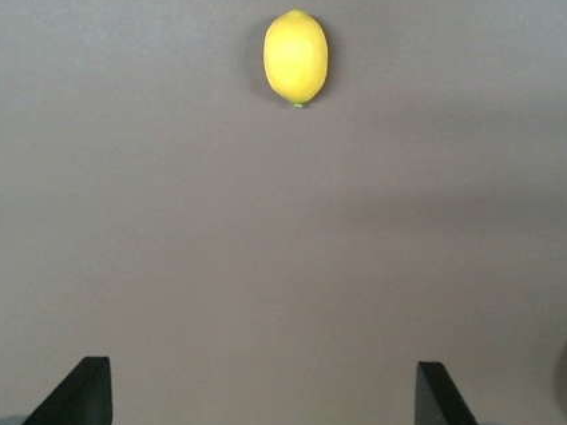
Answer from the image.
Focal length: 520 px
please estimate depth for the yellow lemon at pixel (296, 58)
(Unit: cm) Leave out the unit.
47.5
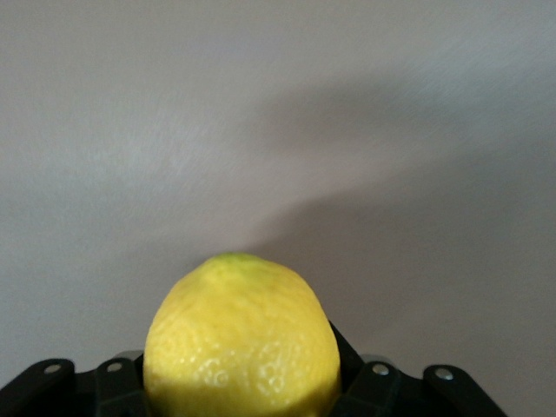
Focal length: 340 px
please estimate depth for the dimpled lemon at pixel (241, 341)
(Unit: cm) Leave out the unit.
8.5
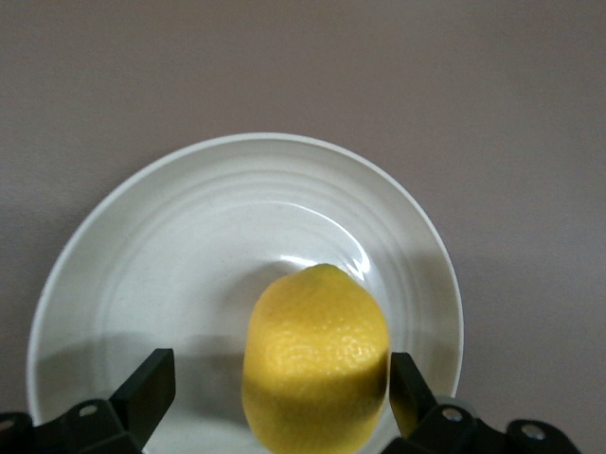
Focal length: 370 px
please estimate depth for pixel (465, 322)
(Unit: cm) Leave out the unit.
22.5
